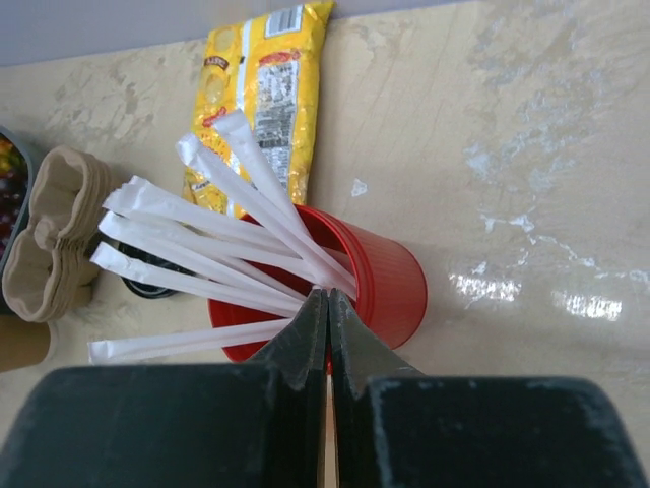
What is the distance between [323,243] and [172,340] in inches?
4.36

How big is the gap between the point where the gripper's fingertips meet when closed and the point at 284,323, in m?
0.125

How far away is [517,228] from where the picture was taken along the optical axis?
12.57 inches

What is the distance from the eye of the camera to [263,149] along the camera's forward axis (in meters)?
0.401

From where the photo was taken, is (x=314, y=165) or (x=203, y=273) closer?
(x=203, y=273)

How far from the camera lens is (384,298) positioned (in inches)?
9.36

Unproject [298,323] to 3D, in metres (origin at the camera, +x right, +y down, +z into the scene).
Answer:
(-0.009, 0.019, 0.106)

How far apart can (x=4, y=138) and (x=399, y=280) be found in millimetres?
625

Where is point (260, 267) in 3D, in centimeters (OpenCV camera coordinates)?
(-5.0, 1.2, 27.4)

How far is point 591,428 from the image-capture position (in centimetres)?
3.1

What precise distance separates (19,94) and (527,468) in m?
0.910

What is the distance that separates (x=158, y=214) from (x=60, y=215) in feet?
1.274

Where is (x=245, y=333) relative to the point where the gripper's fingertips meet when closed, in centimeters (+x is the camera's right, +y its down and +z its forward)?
(-5.3, 3.4, 9.6)

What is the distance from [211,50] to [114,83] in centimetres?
21.8

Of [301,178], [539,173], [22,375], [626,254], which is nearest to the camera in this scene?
[626,254]

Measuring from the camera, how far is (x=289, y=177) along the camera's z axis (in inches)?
15.02

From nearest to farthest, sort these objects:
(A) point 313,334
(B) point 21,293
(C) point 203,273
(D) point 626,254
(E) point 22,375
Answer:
1. (A) point 313,334
2. (C) point 203,273
3. (D) point 626,254
4. (B) point 21,293
5. (E) point 22,375

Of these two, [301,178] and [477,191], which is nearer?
[477,191]

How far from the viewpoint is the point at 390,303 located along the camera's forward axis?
249 millimetres

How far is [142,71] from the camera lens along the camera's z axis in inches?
21.54

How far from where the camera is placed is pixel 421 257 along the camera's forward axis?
0.350 metres

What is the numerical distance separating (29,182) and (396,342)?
52.4 cm

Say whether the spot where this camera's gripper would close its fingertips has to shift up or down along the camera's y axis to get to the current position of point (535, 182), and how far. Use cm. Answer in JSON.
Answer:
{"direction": "up", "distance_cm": 7.2}

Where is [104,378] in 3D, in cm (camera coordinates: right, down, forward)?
(-1.9, 1.1, 3.3)

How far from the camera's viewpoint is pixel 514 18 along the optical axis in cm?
33.9

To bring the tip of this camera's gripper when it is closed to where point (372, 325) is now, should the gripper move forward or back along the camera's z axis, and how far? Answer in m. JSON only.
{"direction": "forward", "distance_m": 0.077}
